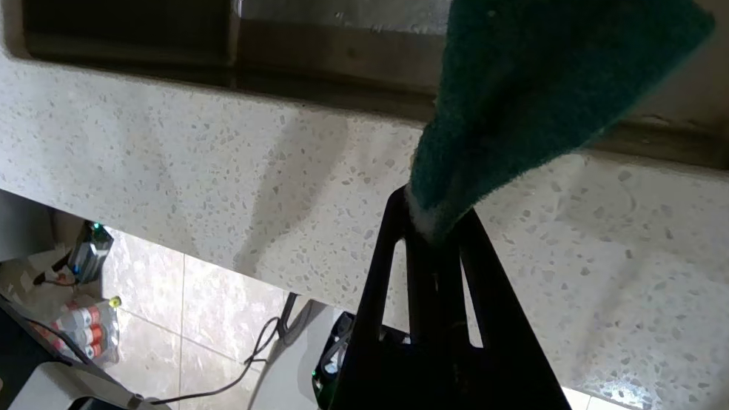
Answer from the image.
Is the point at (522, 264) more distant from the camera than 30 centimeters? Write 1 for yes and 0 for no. 0
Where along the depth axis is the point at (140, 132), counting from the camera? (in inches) Its depth is about 11.6 inches.
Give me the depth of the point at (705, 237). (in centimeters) Roughly 16.8 centimeters.
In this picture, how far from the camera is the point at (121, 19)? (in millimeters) 409 millimeters or so.
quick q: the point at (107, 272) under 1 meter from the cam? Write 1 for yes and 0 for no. 0
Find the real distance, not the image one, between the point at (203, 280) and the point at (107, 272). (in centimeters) It comes to 45.8 centimeters.
